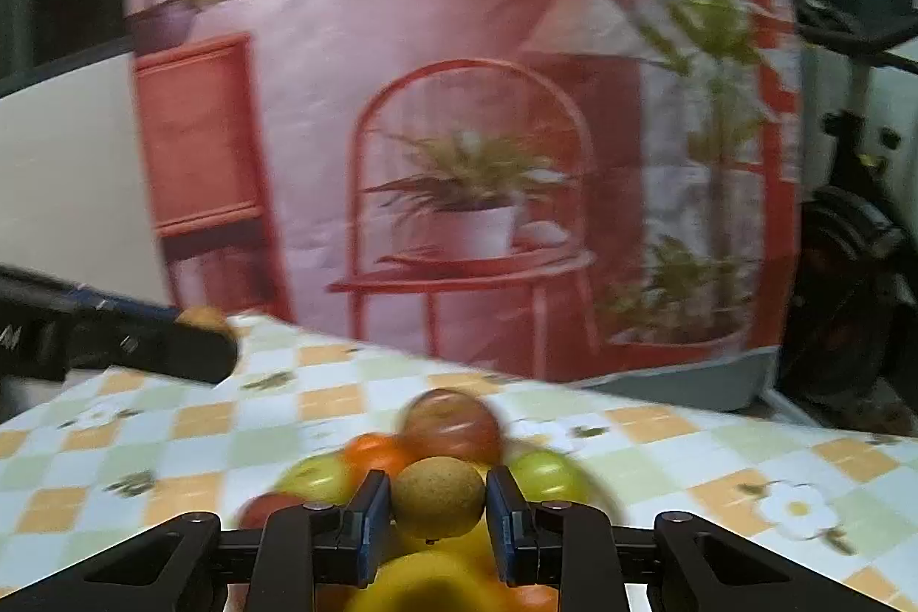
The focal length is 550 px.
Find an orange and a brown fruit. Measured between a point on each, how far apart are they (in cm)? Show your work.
Orange: at (382, 447), depth ≈ 30.4 cm
Brown fruit: at (453, 423), depth ≈ 28.6 cm
Difference across the image ≈ 4.2 cm
Depth difference = 30.4 - 28.6 = 1.8 cm
Distance = √(difference across the image² + depth difference²) = √(4.2² + 1.8²) = 4.6 cm
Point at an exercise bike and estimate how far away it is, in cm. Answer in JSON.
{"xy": [871, 313], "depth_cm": 88.9}
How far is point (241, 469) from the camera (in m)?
0.363
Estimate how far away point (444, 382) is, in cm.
46.8
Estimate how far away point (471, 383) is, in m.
0.465
